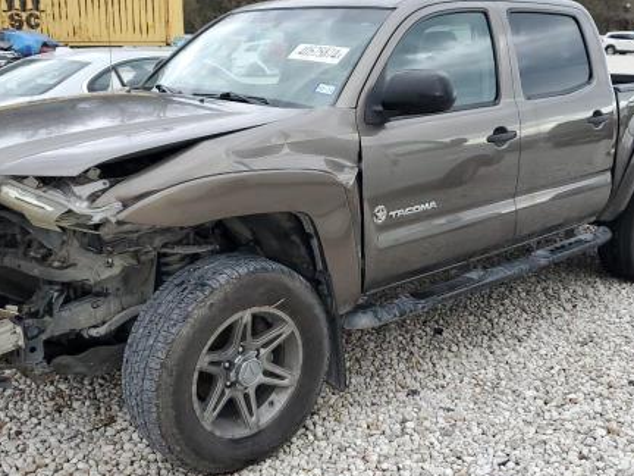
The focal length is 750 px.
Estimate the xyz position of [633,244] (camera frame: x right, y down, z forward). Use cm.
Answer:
(209, 4, 499)

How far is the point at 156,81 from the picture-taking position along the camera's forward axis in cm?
406

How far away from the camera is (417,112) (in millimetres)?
3134

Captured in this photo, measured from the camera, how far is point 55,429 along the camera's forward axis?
3.34 m

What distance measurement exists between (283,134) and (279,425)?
1.18m

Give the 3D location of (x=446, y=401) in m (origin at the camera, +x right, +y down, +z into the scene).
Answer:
(0.62, 0.78, 3.62)

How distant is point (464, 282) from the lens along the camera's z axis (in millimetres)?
3814

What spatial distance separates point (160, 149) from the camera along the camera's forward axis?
266 cm

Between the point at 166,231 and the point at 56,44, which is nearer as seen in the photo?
the point at 166,231

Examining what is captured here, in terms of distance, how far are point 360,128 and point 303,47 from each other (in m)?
0.63

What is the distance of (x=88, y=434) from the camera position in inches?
130

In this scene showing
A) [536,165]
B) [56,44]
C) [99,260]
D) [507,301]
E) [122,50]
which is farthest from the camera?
[56,44]

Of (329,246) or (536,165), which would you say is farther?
(536,165)

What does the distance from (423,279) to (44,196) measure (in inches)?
78.1

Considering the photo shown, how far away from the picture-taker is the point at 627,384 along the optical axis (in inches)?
151

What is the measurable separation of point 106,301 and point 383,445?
133 centimetres

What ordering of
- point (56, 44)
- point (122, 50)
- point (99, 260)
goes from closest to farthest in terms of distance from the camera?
point (99, 260) < point (122, 50) < point (56, 44)

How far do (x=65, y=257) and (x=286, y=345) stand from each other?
95 cm

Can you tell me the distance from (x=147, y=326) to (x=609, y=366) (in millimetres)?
2551

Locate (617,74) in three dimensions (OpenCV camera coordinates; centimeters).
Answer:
(239, -131, 596)

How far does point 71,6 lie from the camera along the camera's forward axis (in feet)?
82.9

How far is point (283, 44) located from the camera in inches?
143

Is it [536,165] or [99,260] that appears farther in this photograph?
[536,165]
